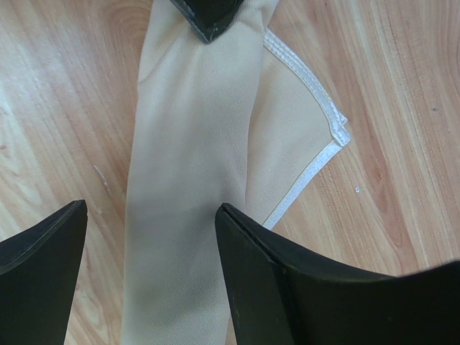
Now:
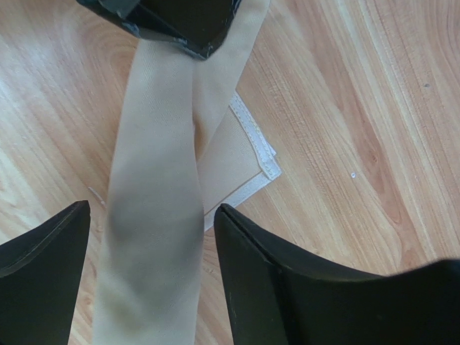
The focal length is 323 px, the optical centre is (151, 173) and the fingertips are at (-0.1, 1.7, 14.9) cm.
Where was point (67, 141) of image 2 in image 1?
[79, 116]
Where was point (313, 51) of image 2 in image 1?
[327, 60]
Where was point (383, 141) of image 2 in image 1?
[389, 159]
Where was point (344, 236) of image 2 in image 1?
[344, 253]
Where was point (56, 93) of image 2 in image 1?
[76, 67]
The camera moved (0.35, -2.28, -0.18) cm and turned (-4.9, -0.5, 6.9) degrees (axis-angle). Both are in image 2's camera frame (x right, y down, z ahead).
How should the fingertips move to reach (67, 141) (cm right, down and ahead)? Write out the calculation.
Match in image 1: (79, 116)
Lens distortion: small
Without the rotation = (79, 116) rotated by (4.9, 0.5, -6.9) degrees = (73, 96)
Disparity in y = 96 - 141 = -45 px
Pixels from centre = 96 - 173 = -77 px
Depth = (focal length * move down - pixels from centre * move ahead) / disparity = (323 * (-2.28) - (-77) * (-0.18)) / (-45) = (-736.44 - 13.86) / (-45) = -750.3 / (-45) = 16.7 cm
Right of the camera = (x - centre x) * depth / focal length = (67 - 151) * 16.7 / 323 = -4.3 cm
Down from the camera = (y - centre y) * depth / focal length = (141 - 173) * 16.7 / 323 = -1.7 cm
From the fingertips = (right, down, depth) - fingertips = (-4.3, -1.7, 16.7) - (-0.1, 1.7, 14.9) = (-4.2, -3.4, 1.8) cm
Between the fingers? no
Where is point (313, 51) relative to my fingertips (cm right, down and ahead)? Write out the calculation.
Match in image 1: (327, 60)
Lens distortion: small
Without the rotation = (327, 60) rotated by (4.9, 0.5, -6.9) degrees = (320, 6)
Disparity in y = 6 - 51 = -45 px
Pixels from centre = 6 - 173 = -167 px
Depth = (focal length * move down - pixels from centre * move ahead) / disparity = (323 * (-2.28) - (-167) * (-0.18)) / (-45) = (-736.44 - 30.06) / (-45) = -766.5 / (-45) = 17.0 cm
Right of the camera = (x - centre x) * depth / focal length = (313 - 151) * 17.0 / 323 = 8.5 cm
Down from the camera = (y - centre y) * depth / focal length = (51 - 173) * 17.0 / 323 = -6.4 cm
From the fingertips = (right, down, depth) - fingertips = (8.5, -6.4, 17.0) - (-0.1, 1.7, 14.9) = (8.6, -8.1, 2.1) cm
Between the fingers? no
